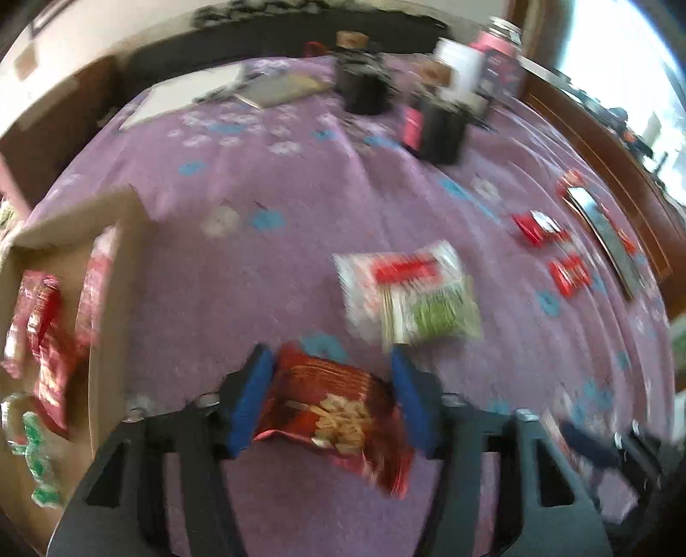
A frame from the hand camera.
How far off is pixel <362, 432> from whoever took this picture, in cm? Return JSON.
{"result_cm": 9.7}

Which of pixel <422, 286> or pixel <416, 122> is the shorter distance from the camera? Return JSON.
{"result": "pixel <422, 286>"}

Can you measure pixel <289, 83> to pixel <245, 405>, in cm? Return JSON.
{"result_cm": 38.9}

